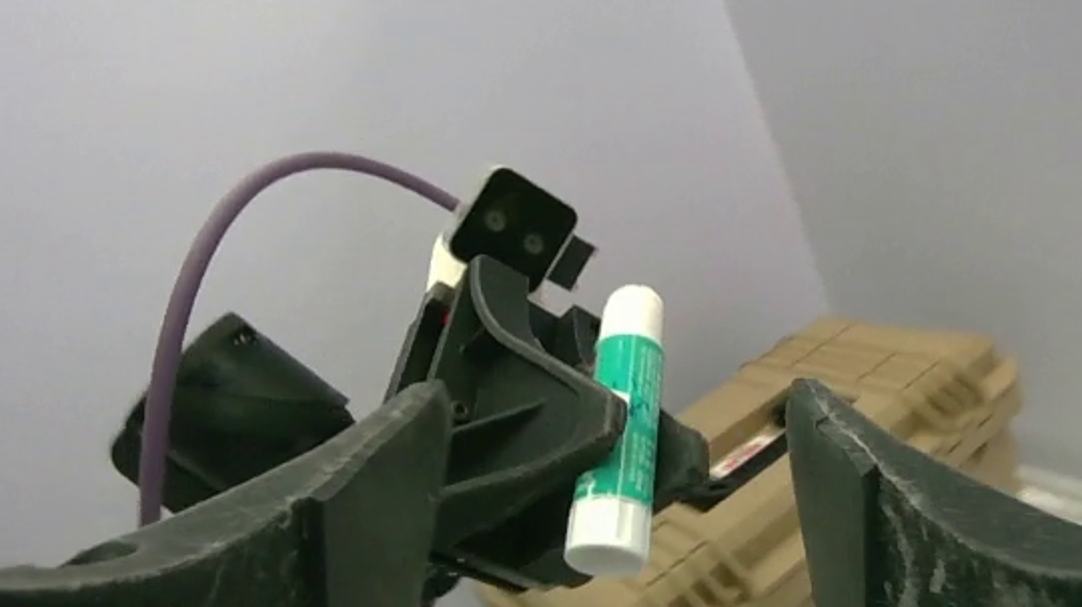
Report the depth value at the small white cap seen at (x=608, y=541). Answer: Around 17.7 centimeters.
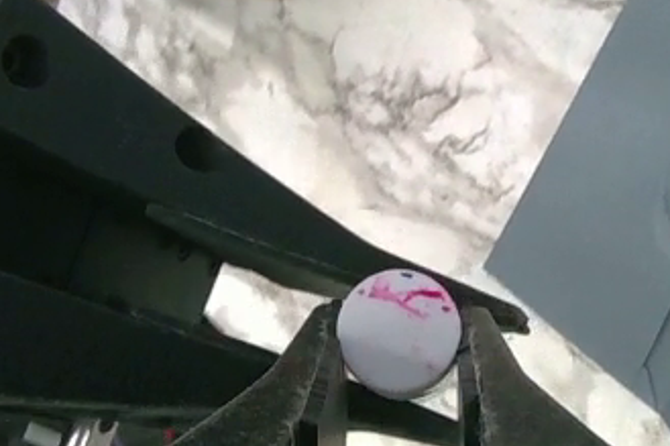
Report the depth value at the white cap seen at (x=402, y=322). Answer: Around 12.6 centimeters.
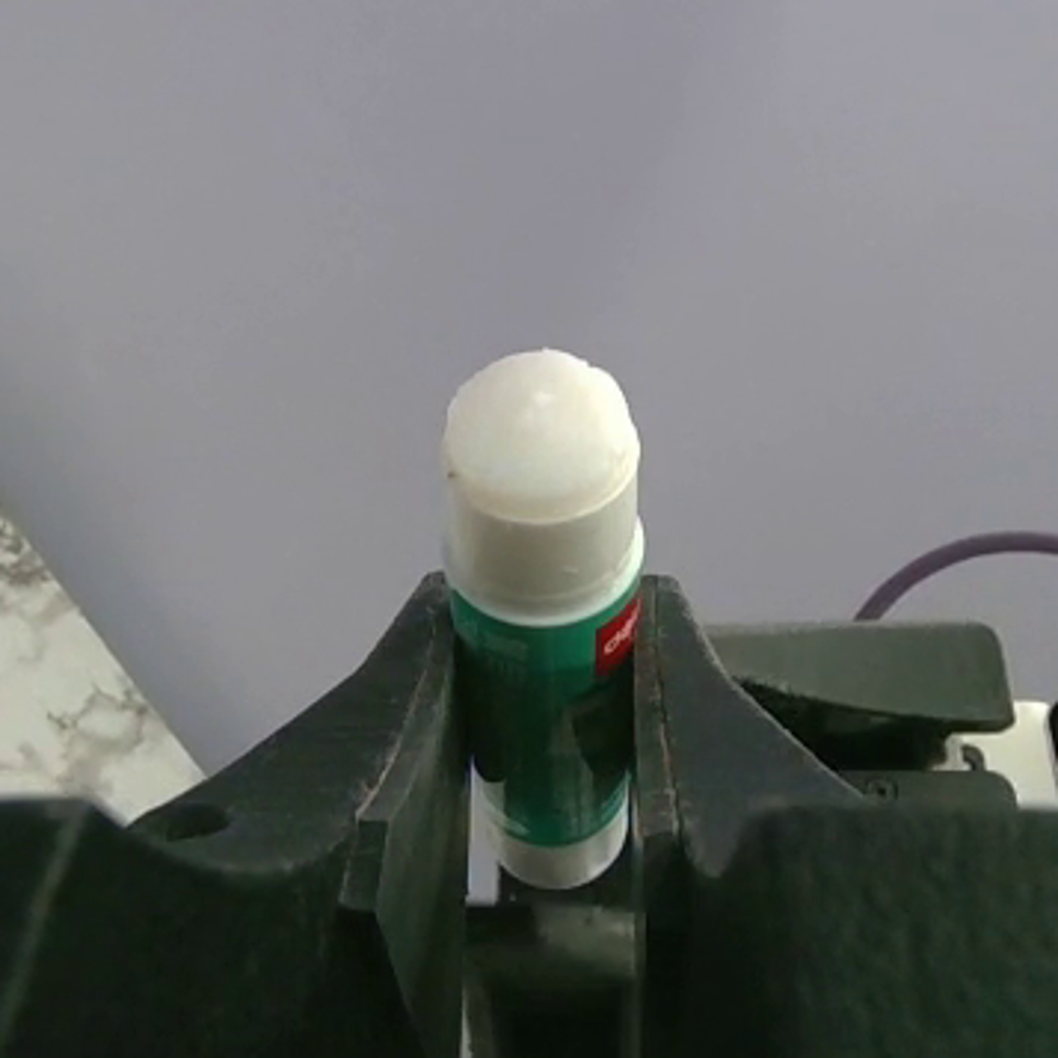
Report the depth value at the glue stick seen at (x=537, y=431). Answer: Around 10.3 centimeters.
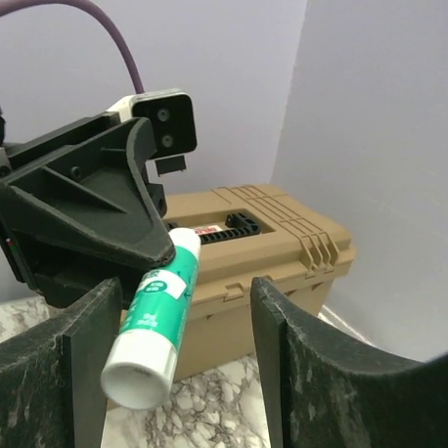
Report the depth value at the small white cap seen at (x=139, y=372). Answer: Around 10.1 centimeters.
